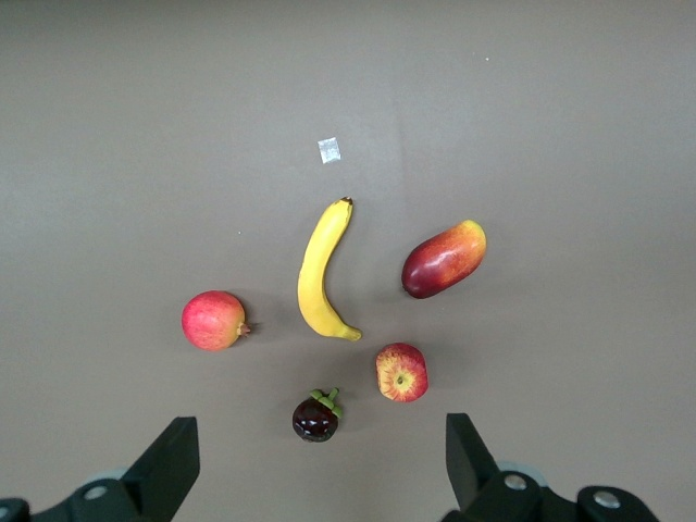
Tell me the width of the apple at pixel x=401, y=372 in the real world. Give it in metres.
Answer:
0.064 m.
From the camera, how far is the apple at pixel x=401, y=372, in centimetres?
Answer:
52.0 cm.
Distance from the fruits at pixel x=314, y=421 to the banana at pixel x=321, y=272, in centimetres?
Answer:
19.4 cm.
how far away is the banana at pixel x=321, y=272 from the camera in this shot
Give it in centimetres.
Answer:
54.4 cm.
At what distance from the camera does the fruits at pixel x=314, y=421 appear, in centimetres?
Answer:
54.7 cm.
